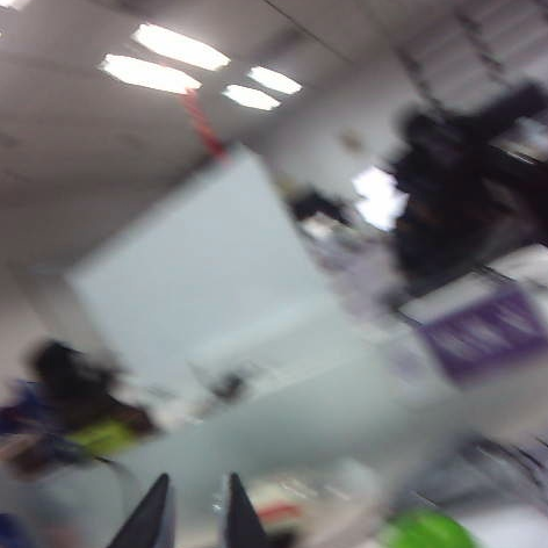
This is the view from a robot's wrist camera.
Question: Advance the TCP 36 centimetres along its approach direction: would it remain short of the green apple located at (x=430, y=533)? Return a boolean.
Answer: False

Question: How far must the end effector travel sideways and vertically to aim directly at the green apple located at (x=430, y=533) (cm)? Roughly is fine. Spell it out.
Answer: Right fifteen centimetres; down thirty-one centimetres

